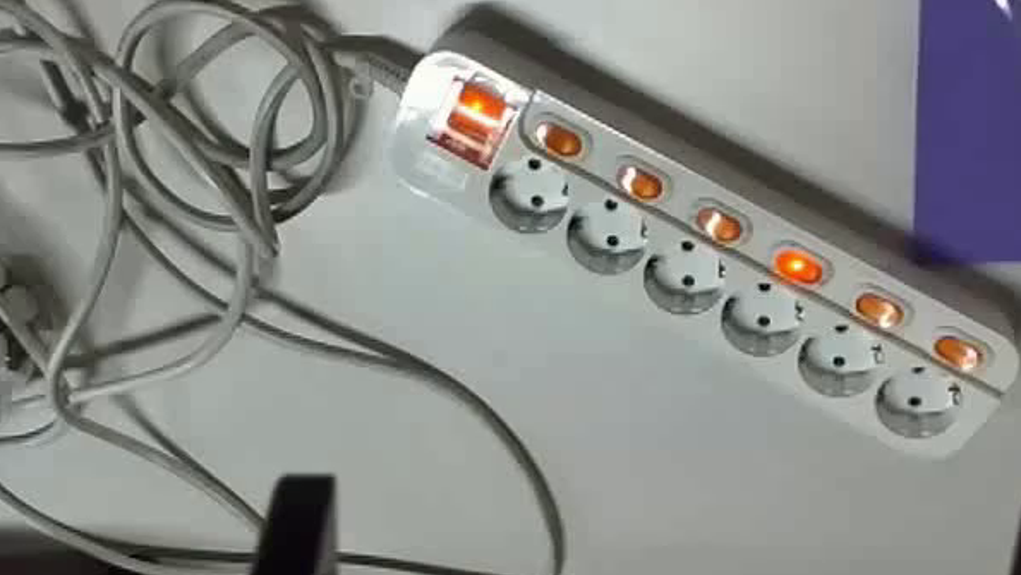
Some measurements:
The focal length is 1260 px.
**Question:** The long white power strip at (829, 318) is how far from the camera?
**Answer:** 594mm.

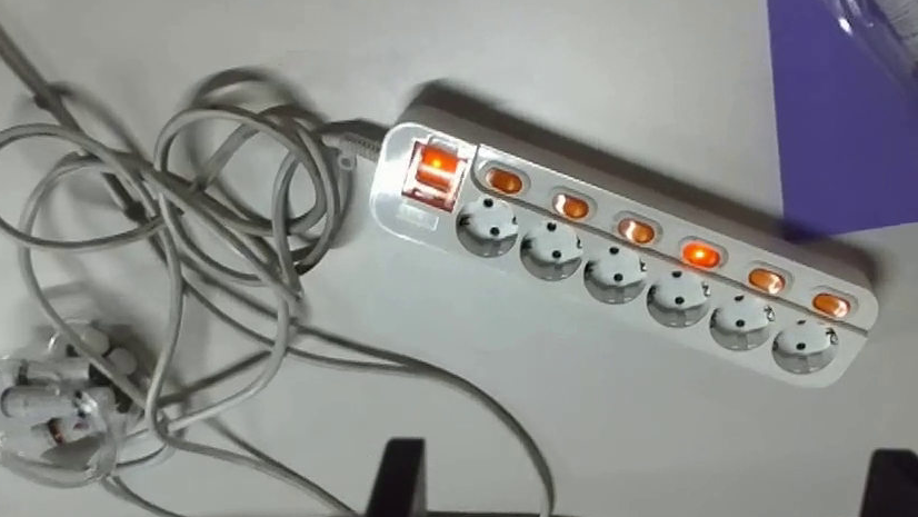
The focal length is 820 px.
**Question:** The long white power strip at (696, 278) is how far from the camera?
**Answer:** 501mm.

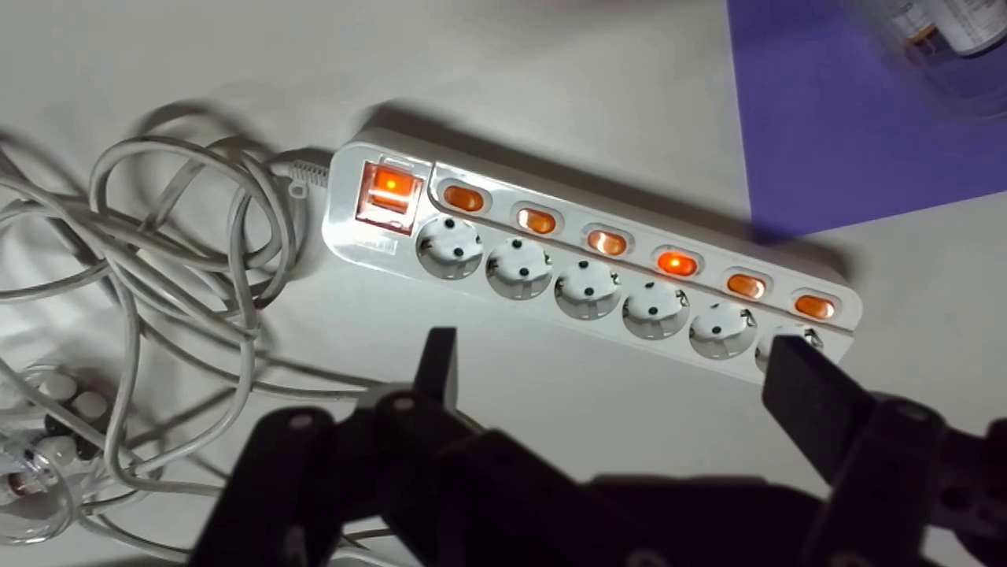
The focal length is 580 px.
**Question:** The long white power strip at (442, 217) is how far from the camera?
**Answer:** 323mm.

